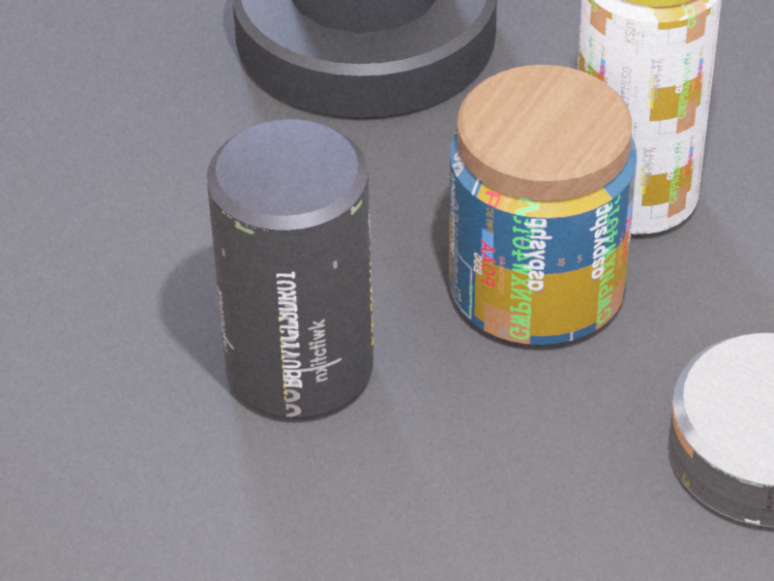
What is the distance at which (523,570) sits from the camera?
0.91m

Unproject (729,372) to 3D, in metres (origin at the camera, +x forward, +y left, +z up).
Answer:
(0.940, -0.145, -0.035)

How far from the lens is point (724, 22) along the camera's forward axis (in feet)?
3.80

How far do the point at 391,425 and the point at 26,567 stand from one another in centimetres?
16.8

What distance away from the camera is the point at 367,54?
1.09 m

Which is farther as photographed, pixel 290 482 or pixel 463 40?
pixel 463 40

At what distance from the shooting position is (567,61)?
3.734 feet

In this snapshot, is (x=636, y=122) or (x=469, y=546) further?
(x=636, y=122)

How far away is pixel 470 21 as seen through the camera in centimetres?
110.6

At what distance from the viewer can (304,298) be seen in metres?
0.91

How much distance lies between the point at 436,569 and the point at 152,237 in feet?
0.78

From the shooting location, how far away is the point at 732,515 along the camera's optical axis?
923mm

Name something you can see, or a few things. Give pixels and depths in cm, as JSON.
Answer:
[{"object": "can", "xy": [293, 266], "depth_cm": 90.0}]

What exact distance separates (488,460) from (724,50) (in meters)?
0.30

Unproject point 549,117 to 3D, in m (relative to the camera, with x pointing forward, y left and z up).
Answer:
(0.950, -0.069, 0.074)

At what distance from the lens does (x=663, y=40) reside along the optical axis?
3.141 ft

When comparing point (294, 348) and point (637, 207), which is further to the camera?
point (637, 207)

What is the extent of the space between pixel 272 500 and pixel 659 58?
0.25 meters
